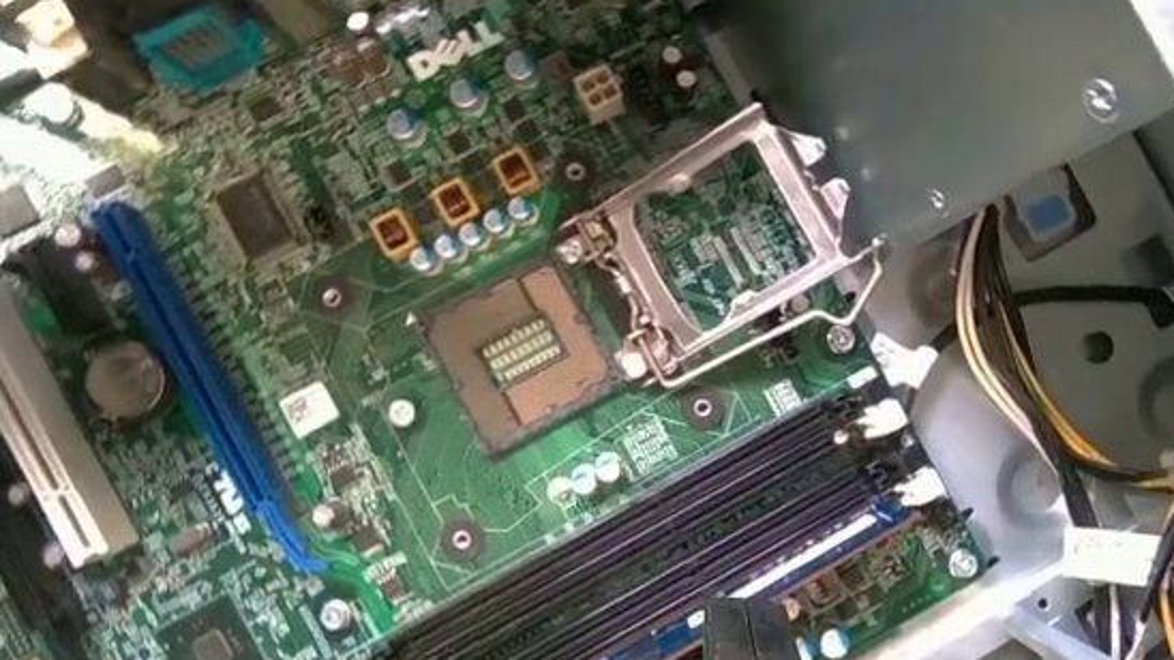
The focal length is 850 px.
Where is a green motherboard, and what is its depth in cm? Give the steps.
Pixel: (354, 211)
Endpoints: (155, 93), (518, 562)
Apparent size = sqrt((518 - 155)**2 + (562 - 93)**2) = 593 px
Real size ~ 16.4 cm
Distance from the camera = focal length * real size / apparent size = 850 * 16.4 / 593 = 23.5 cm
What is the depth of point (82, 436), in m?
0.22
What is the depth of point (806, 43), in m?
0.20
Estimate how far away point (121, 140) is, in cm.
23.0
